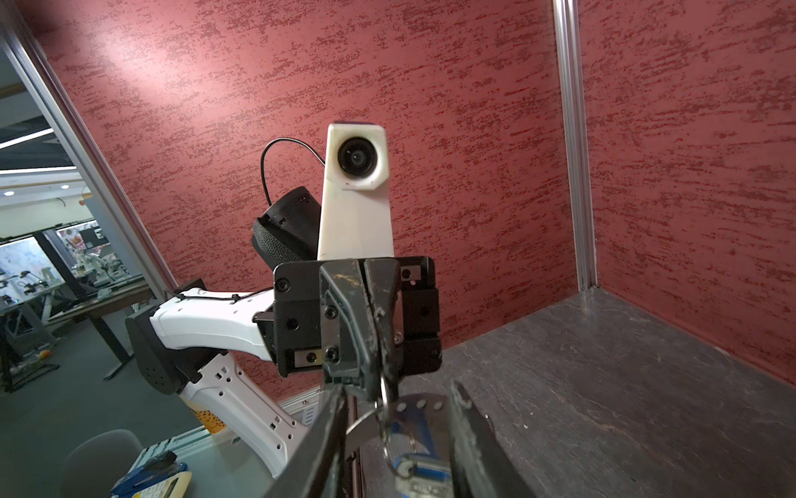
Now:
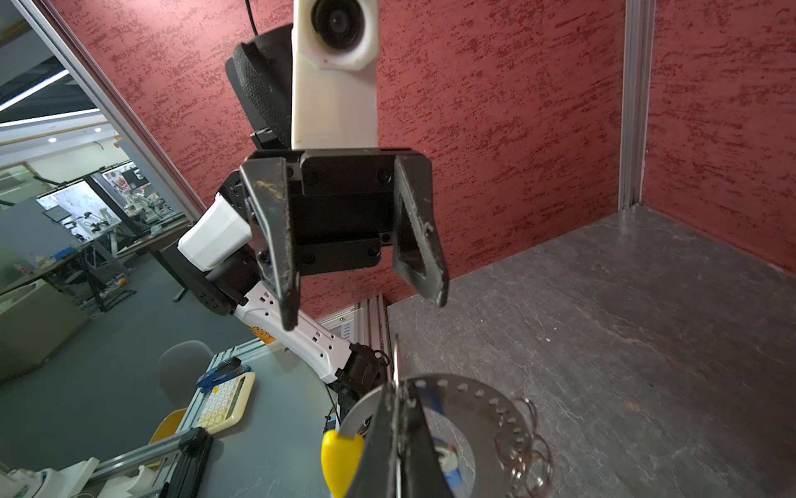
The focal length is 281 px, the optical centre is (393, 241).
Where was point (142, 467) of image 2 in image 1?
out of view
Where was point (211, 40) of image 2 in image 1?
[207, 119]
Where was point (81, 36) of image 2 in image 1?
[77, 104]
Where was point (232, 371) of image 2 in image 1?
[163, 470]
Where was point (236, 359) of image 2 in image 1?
[171, 454]
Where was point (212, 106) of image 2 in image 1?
[197, 174]
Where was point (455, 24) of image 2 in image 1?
[428, 126]
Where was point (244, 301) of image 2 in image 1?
[196, 378]
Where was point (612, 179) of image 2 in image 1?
[570, 262]
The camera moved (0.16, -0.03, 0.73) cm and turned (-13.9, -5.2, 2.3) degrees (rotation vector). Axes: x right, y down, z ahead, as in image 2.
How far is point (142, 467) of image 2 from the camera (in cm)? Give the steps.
Match in image 1: out of view, so can't triangulate
Depth by eye ≈ 64.5 cm
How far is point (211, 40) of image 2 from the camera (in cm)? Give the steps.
Match in image 1: (207, 119)
Lens distortion: small, but non-square pixels can throw off triangulation
Depth by eye ≈ 51.9 cm
